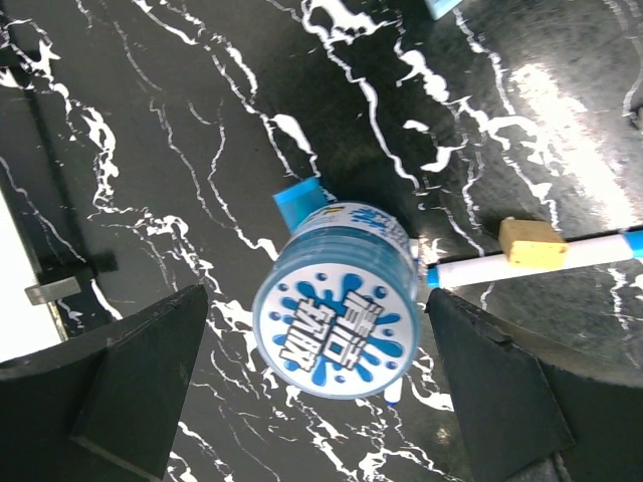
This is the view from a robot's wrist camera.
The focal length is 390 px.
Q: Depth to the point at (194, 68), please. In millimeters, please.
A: 211 mm.
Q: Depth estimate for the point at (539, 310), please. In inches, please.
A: 8.3 in.
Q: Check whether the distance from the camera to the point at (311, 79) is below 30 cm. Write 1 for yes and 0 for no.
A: 1
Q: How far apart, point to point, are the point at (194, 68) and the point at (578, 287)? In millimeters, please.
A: 234 mm.
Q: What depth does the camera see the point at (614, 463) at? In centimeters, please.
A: 6.0 cm.
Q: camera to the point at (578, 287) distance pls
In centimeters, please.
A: 20.1 cm.
